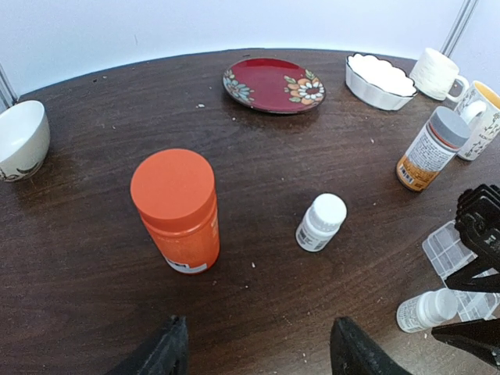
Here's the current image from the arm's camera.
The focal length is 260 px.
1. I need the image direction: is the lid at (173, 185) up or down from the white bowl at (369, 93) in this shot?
Down.
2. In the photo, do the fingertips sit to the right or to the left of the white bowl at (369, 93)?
Left.
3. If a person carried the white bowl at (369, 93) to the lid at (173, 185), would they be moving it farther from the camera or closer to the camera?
Closer.
